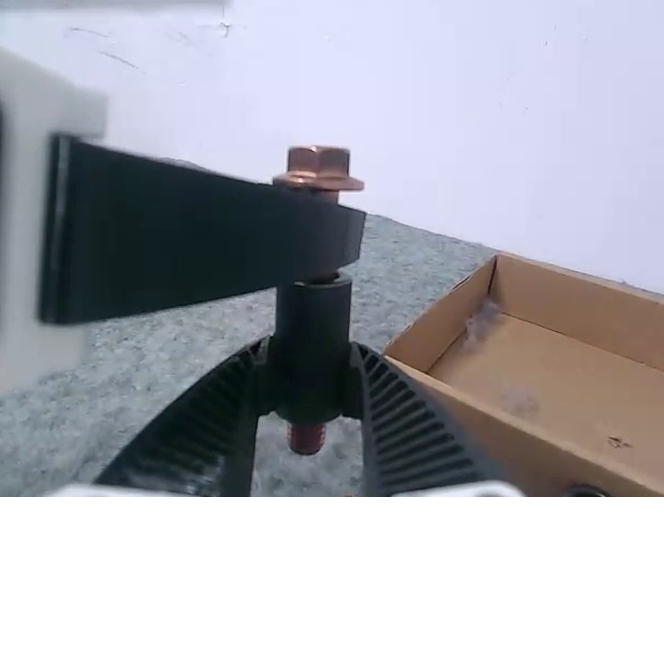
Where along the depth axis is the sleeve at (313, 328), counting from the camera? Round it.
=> 0.11 m.
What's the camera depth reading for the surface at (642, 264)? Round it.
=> 0.40 m.
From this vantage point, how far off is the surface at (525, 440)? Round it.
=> 0.19 m.
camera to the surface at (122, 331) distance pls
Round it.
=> 0.30 m.
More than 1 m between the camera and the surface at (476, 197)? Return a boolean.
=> False
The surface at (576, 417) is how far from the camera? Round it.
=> 0.26 m.
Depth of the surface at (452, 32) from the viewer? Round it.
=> 0.43 m.
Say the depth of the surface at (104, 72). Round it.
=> 0.72 m.
